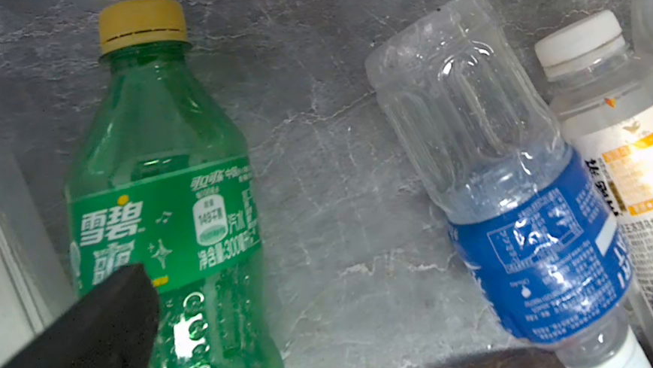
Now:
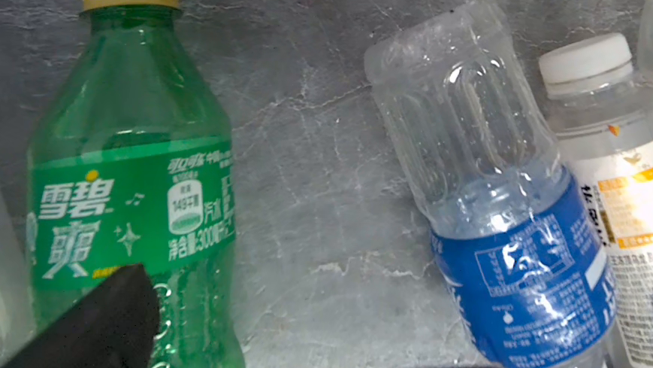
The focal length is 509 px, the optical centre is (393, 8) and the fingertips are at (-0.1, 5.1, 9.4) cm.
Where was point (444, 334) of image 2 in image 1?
[474, 321]
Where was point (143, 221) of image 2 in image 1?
[172, 236]
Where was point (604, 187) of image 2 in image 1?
[608, 158]
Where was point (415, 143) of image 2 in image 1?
[421, 139]
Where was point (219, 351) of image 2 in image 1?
[258, 354]
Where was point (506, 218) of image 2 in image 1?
[512, 197]
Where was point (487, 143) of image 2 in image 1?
[486, 128]
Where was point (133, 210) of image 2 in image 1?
[163, 227]
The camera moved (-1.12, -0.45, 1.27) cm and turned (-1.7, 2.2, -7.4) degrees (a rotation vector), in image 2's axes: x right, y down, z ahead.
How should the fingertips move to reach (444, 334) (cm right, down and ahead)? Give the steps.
In image 1: (474, 321)
Lens distortion: small, but non-square pixels can throw off triangulation
Depth by eye ≈ 22.7 cm
Right of the camera ≈ 2.3 cm
Down from the camera ≈ 13.6 cm
From the fingertips = (right, down, depth) - fingertips = (2.3, 13.6, 22.7) - (-0.1, 5.1, 9.4) = (2.4, 8.5, 13.3) cm
Would the fingertips close on that exact spot? no
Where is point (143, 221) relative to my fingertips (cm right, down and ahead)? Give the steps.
In image 1: (172, 236)
Lens distortion: small, but non-square pixels can throw off triangulation
Depth by eye ≈ 14.6 cm
Right of the camera ≈ -7.2 cm
Down from the camera ≈ 5.7 cm
From the fingertips = (right, down, depth) - fingertips = (-7.2, 5.7, 14.6) - (-0.1, 5.1, 9.4) = (-7.1, 0.6, 5.2) cm
Would the fingertips close on that exact spot? no
